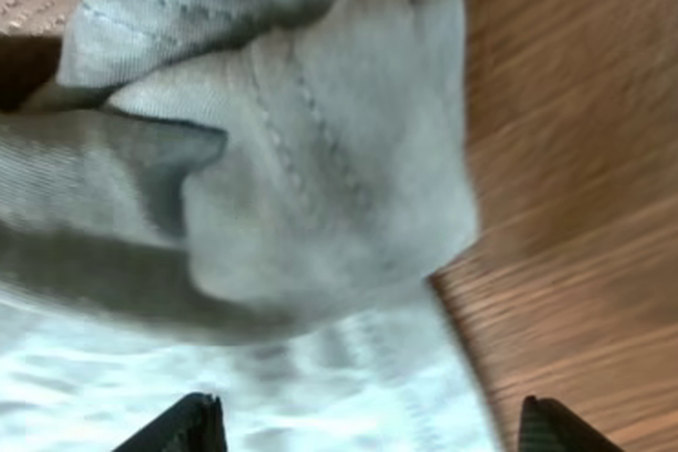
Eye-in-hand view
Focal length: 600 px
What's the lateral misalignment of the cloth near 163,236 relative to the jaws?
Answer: Left 3 cm
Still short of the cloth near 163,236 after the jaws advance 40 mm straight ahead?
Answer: Nope
